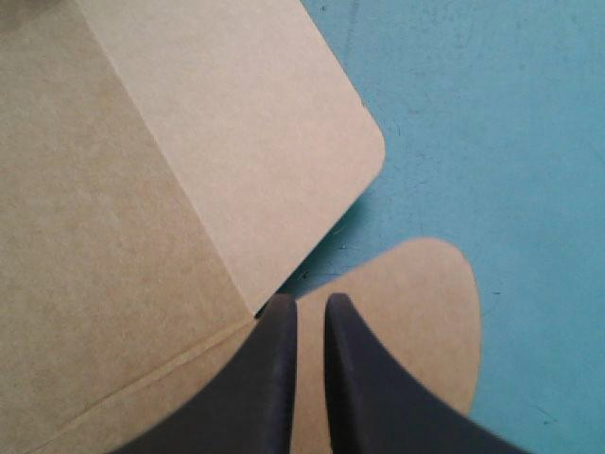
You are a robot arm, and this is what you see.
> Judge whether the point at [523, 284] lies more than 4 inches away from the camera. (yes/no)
Yes.
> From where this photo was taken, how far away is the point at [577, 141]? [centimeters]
27.9 centimeters.
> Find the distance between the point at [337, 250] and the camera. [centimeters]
25.6 centimeters.
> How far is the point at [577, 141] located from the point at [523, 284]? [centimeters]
9.6 centimeters.
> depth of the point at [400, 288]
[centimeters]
24.6 centimeters.
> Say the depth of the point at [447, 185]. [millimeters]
269 millimeters.
